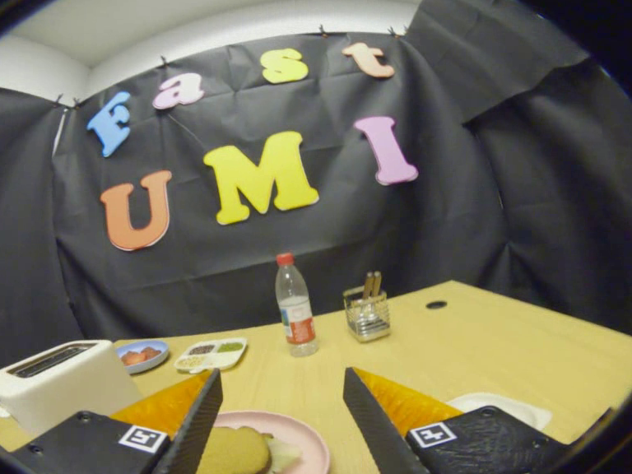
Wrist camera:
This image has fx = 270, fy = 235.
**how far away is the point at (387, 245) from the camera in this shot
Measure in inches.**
35.4

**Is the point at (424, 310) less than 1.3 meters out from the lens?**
Yes.

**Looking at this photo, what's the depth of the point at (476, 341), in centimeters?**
36.1

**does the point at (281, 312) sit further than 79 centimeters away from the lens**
No.

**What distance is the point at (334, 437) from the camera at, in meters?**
0.219

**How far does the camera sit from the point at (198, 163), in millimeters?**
862

